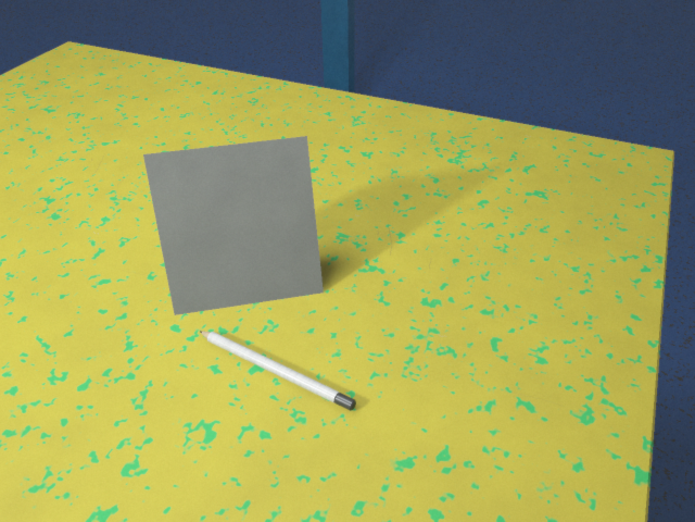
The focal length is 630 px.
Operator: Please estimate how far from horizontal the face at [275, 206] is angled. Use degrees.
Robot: About 70°.
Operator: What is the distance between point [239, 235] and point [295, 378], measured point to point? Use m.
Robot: About 0.133m.
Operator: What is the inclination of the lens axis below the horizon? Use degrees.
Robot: About 40°.
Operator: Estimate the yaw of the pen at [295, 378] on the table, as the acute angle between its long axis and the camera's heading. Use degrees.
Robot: About 58°.
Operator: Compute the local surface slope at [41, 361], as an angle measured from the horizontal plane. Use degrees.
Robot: About 0°.
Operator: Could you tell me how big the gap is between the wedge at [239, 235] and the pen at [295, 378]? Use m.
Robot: About 0.028m.
